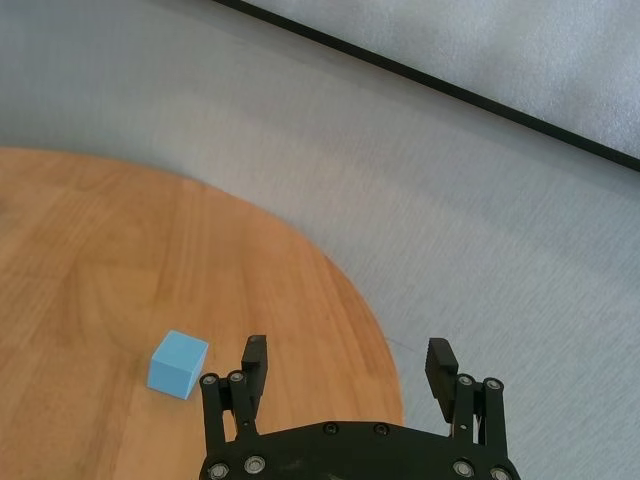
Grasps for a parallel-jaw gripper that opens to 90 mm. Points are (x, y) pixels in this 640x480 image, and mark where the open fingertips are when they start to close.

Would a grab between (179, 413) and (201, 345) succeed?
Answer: Yes

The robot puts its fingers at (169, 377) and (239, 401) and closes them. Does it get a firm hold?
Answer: No

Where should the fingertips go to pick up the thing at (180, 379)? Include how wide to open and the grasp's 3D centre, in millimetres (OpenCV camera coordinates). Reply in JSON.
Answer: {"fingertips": [[142, 360], [211, 384]], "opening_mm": 54, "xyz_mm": [-105, 96, 289]}

